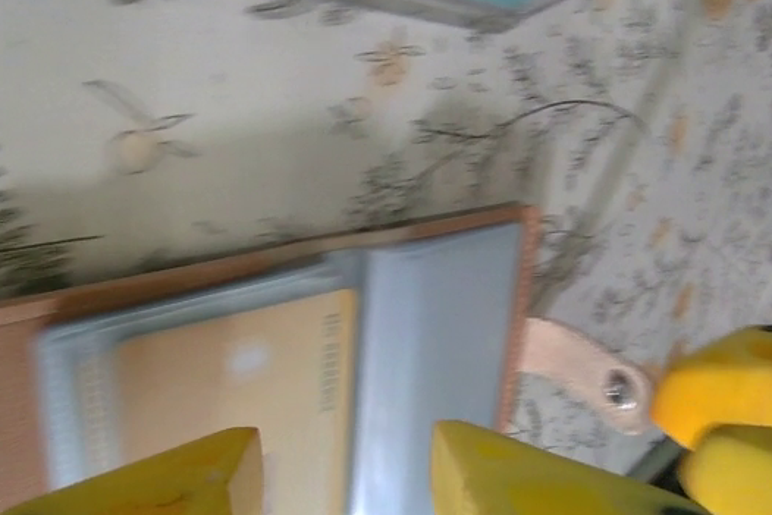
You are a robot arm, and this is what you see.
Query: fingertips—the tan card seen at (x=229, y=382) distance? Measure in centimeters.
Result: Looks like 3.2 cm.
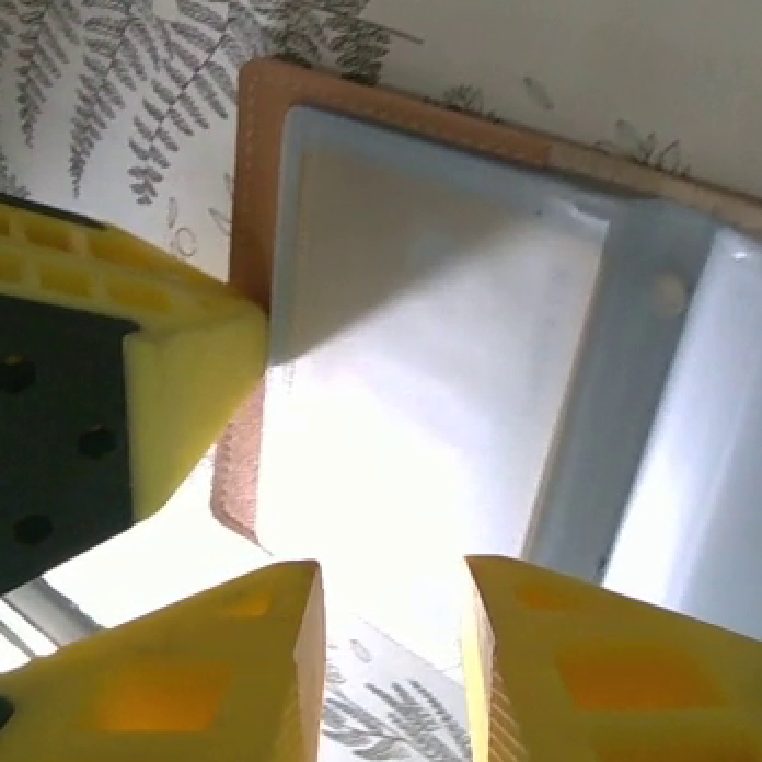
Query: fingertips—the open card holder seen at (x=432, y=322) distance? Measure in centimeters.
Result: Looks like 5.1 cm.
